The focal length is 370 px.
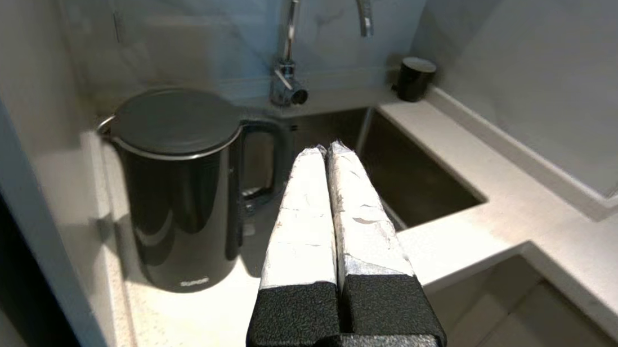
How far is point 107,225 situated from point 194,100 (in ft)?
0.723

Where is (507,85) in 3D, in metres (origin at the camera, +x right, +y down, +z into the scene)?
(0.442, -0.195, 0.833)

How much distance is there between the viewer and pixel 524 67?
2.604ft

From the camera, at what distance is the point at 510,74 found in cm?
82.2

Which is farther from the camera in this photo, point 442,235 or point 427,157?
point 427,157

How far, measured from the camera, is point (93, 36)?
0.632 metres

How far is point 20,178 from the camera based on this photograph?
6.66 inches

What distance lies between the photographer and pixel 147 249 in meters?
0.412

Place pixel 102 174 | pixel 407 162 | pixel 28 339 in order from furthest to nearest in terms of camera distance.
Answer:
pixel 407 162 → pixel 102 174 → pixel 28 339

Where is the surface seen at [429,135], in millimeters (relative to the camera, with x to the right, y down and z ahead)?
(286, -90, 883)

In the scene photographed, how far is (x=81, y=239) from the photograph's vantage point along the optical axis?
0.940 feet

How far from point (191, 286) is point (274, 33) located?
0.580m

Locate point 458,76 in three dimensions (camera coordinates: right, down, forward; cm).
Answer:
(37.4, -24.1, 93.2)

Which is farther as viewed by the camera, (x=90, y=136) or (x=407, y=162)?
(x=407, y=162)

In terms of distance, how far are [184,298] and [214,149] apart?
0.226 meters

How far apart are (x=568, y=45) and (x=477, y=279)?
48.0cm

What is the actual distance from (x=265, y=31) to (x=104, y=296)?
2.070 ft

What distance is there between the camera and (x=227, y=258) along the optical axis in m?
0.475

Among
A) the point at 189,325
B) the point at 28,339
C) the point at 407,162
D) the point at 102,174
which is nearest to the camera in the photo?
the point at 28,339

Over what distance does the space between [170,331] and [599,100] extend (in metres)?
0.815

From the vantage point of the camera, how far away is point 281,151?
441mm

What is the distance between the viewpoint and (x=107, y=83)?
2.281ft

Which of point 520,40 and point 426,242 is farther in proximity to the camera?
point 520,40
